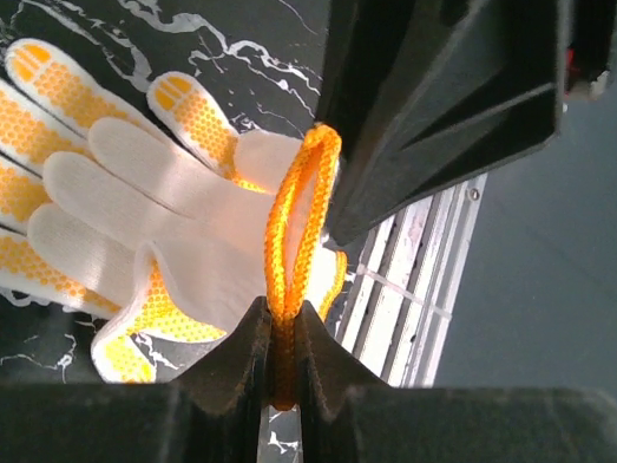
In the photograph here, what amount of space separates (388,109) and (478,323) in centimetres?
29.6

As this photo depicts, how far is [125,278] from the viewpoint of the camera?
0.747 feet

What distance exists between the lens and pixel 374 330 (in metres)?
0.326

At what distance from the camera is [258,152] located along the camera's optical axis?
270 mm

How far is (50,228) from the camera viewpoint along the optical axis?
0.697 ft

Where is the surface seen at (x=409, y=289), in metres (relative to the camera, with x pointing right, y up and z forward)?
(0.076, -0.044, 0.349)

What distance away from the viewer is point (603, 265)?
1.616 ft

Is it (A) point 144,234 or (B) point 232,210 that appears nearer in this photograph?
(A) point 144,234

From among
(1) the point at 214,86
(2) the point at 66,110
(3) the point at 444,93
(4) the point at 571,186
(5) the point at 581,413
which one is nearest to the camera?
(5) the point at 581,413

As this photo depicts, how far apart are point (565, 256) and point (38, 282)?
0.452m

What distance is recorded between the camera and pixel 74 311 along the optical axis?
0.226 m

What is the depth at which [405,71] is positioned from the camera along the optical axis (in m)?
0.126

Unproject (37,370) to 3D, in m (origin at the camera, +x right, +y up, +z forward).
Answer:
(-0.131, -0.067, 0.213)

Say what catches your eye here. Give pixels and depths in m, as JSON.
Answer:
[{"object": "white glove", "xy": [153, 199], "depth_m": 0.242}]

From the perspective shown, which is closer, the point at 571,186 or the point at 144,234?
the point at 144,234

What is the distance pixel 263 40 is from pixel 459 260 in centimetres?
22.3

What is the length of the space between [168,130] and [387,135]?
166 millimetres

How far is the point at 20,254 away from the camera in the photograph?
0.210m
